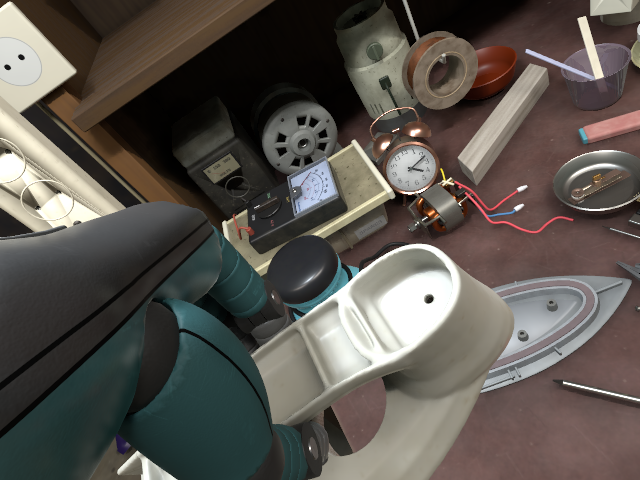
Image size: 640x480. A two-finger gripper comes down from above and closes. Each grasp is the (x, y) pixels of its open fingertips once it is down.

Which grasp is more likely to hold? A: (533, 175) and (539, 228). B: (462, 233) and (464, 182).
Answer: B

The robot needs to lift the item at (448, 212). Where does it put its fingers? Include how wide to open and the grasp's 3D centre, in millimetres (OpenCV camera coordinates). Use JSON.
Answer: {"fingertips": [[429, 241], [452, 190]], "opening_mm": 85, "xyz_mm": [154, -32, 560]}

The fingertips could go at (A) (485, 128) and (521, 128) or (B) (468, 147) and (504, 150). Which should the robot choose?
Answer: A

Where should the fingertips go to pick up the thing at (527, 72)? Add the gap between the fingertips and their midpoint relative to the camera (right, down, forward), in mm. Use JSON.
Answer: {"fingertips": [[479, 126], [531, 127]], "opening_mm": 73, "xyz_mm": [259, -159, 622]}

